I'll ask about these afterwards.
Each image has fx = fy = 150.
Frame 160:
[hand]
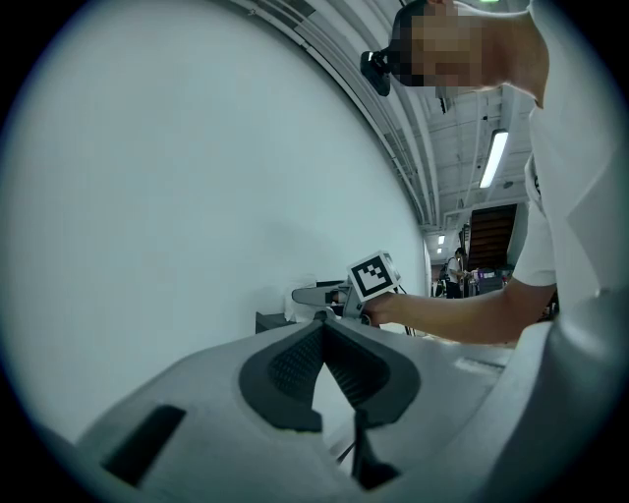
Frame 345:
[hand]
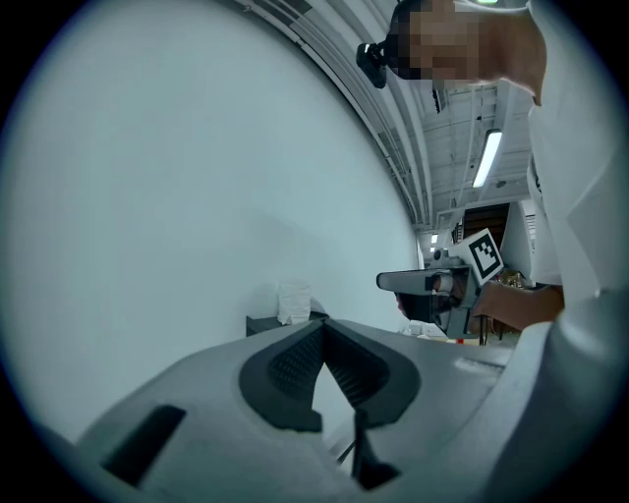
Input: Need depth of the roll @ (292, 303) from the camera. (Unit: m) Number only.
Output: 0.283
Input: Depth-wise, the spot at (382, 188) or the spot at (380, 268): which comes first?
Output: spot at (380, 268)
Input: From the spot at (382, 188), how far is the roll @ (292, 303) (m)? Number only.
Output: 1.473
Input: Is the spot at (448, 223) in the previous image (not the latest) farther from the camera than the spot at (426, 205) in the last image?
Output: Yes
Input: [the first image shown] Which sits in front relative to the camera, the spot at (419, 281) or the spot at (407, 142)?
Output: spot at (407, 142)
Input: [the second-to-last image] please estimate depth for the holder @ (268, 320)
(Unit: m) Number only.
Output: 0.287
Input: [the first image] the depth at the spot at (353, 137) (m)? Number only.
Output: 0.852
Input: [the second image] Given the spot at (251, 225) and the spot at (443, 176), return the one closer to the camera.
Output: spot at (251, 225)
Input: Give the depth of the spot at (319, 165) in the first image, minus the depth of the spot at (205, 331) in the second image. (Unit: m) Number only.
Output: 0.316
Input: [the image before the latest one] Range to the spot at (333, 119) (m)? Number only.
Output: 0.681
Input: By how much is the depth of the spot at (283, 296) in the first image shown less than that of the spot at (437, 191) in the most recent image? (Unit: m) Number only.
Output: 2.066
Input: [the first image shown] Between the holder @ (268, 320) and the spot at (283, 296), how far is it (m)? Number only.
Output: 0.084
